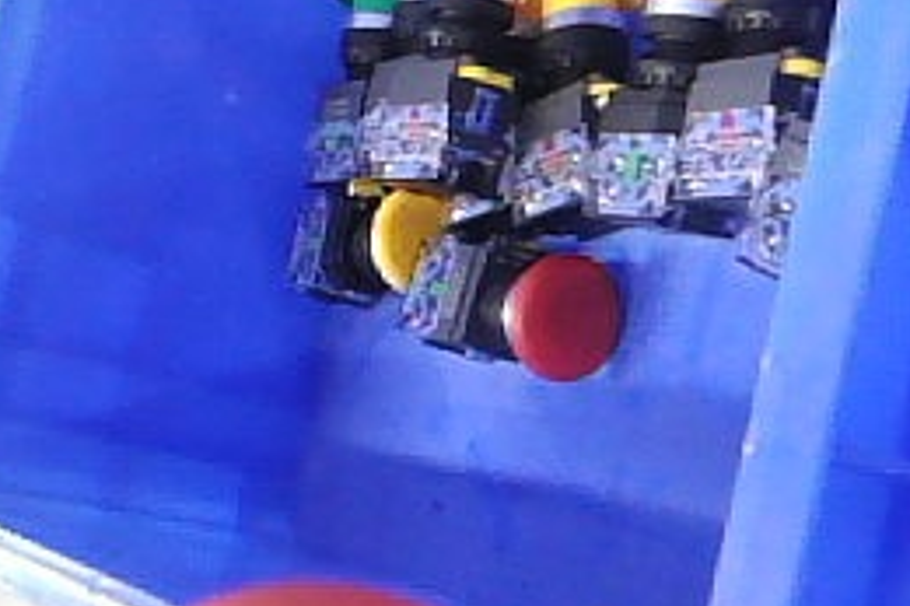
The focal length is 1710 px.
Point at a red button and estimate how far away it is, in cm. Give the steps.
Position in the image: (565, 310)
Edges: (563, 257), (563, 380)
Size in pixels = 380 - 257 = 123 px
Real size ≈ 3.6 cm
Distance = focal length × real size / size in pixels = 1710 × 3.6 / 123 = 50.0 cm
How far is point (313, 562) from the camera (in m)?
0.635
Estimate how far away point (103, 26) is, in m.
0.624
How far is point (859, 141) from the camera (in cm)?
23.2
